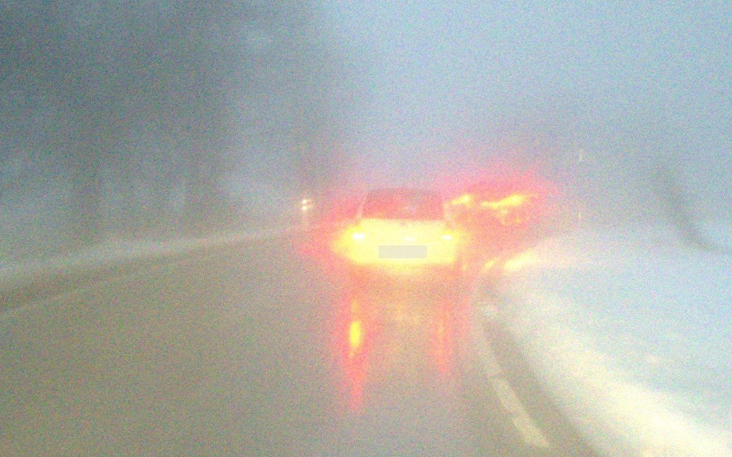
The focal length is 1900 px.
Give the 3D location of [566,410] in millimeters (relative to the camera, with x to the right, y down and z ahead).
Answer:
(1334, 1205, 12772)

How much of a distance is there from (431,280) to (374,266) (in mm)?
816

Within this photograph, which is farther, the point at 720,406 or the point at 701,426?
the point at 720,406

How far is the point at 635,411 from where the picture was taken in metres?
12.5

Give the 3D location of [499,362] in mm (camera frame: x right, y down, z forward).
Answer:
(1105, 1101, 15769)

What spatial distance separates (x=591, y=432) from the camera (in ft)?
38.8

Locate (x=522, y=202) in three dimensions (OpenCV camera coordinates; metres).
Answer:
(4.02, -0.66, 49.13)

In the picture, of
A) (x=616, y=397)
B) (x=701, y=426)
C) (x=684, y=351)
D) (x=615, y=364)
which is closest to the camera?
(x=701, y=426)

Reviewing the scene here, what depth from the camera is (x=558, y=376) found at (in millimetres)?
14851

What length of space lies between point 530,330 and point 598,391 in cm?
533

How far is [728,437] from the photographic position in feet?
34.8

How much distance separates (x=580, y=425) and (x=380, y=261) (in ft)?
47.1

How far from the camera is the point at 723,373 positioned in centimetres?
1443

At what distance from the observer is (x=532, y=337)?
18.3m

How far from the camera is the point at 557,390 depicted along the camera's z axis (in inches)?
538

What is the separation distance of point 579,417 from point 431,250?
537 inches

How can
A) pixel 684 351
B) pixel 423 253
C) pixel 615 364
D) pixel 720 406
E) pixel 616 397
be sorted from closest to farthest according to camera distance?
pixel 720 406, pixel 616 397, pixel 615 364, pixel 684 351, pixel 423 253

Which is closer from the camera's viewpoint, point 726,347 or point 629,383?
point 629,383

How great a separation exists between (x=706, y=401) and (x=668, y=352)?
3943 mm

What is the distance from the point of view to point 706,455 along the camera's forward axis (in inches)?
409

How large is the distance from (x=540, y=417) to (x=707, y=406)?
105cm

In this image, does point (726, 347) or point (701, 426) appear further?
point (726, 347)

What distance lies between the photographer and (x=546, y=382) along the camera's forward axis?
14.3m
